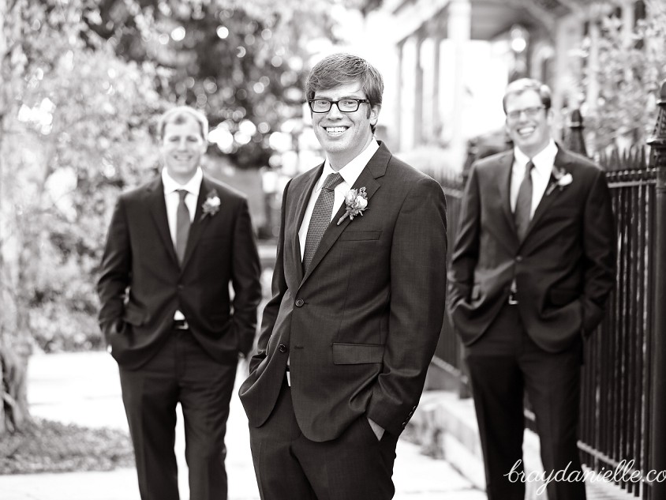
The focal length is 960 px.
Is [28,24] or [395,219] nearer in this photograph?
[395,219]

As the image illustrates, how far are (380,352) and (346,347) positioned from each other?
12 centimetres

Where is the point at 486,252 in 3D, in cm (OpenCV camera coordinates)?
(85, 1, 534)

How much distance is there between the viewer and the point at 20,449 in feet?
24.3

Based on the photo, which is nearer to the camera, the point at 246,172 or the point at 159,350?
the point at 159,350

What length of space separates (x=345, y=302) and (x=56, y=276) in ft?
21.9

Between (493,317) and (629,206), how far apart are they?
101cm

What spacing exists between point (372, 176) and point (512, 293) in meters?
1.84

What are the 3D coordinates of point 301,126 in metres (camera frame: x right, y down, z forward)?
(-0.69, -2.71, 21.21)

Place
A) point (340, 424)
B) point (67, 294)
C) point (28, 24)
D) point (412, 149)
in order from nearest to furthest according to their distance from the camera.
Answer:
1. point (340, 424)
2. point (28, 24)
3. point (67, 294)
4. point (412, 149)

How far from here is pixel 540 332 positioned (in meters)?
4.97

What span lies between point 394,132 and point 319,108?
20076mm

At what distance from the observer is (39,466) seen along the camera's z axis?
709 centimetres

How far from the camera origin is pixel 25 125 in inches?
319

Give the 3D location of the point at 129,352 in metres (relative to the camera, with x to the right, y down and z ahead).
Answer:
(-1.09, 0.55, 5.17)

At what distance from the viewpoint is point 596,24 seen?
1432 centimetres

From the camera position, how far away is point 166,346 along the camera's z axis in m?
5.20

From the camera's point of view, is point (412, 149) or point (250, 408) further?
point (412, 149)

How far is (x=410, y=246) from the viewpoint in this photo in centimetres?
344

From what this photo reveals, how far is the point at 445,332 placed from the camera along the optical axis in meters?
9.26

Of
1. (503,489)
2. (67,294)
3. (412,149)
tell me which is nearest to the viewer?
(503,489)

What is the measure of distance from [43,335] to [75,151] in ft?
9.79

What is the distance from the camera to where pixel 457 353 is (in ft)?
28.2
